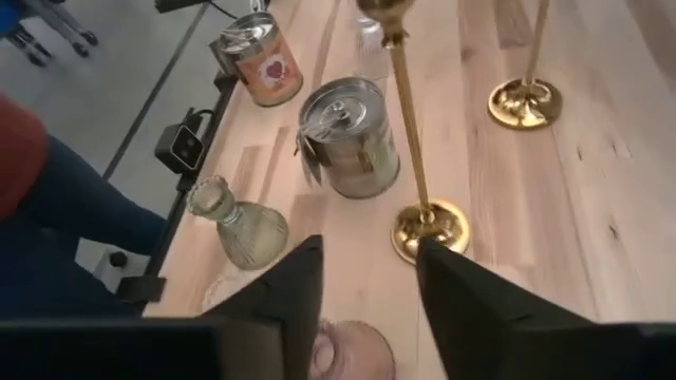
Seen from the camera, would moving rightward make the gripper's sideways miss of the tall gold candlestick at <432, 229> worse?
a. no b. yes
a. no

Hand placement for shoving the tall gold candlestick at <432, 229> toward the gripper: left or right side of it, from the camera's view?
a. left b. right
b. right

